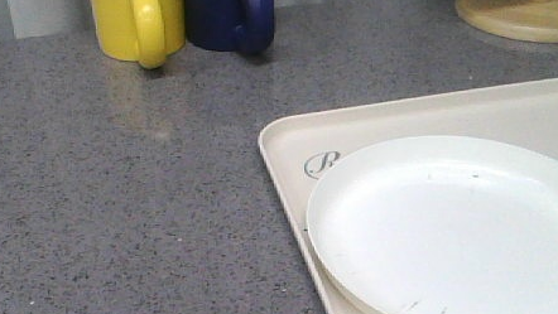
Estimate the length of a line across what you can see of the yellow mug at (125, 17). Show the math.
True size ≈ 8.1 cm
Endpoints: (95, 19), (182, 14)
Size in the image = sqrt((182 - 95)^2 + (19 - 14)^2) = 87 px
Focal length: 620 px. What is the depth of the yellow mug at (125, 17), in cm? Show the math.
Depth = focal length * true size / size in the image = 620 * 8.1 / 87 = 57.7 cm
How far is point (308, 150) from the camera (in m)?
0.463
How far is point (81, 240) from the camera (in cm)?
40.4
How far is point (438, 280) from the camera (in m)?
0.355
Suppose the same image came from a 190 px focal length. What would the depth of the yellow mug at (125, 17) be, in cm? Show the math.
Depth = focal length * true size / size in the image = 190 * 8.1 / 87 = 17.7 cm
